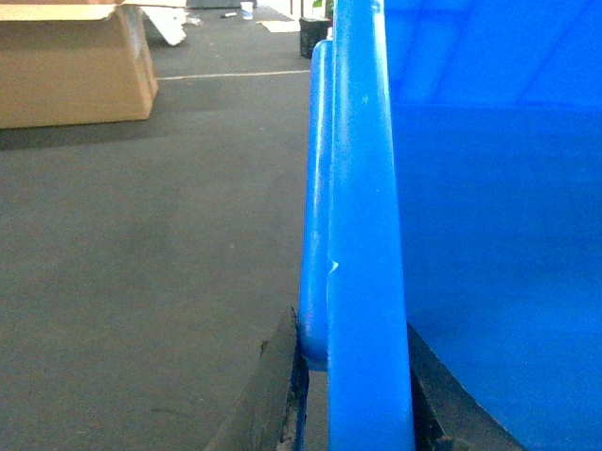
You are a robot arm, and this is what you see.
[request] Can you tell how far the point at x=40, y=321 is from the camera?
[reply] approximately 45 centimeters
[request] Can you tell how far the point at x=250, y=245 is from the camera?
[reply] approximately 55 centimeters
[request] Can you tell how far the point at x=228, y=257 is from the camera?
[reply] approximately 54 centimeters
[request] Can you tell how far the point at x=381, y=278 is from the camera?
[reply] approximately 7 centimeters
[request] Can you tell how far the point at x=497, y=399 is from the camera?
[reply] approximately 21 centimeters
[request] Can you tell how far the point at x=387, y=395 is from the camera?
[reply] approximately 6 centimeters
